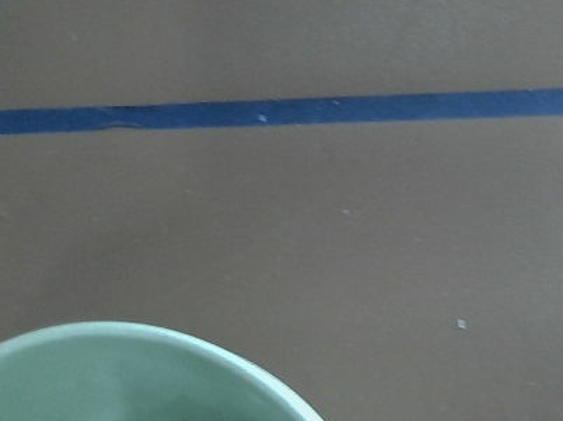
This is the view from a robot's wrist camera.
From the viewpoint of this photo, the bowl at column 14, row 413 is 18.5 centimetres away.
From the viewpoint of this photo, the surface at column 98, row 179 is 25.5 centimetres away.
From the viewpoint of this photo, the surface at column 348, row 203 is 23.8 centimetres away.
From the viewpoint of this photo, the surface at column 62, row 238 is 25.4 centimetres away.
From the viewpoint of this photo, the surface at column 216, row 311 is 23.9 centimetres away.
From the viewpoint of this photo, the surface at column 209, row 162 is 24.9 centimetres away.
